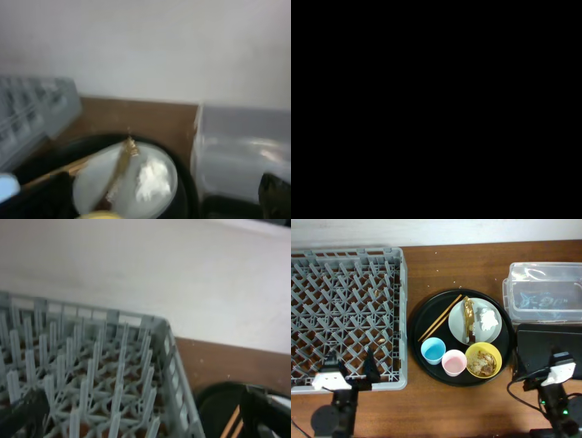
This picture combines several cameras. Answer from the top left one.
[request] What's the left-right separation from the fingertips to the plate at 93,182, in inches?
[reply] About 5.4in to the left, I think.
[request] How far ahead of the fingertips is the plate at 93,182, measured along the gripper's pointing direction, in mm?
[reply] I'd say 209mm.
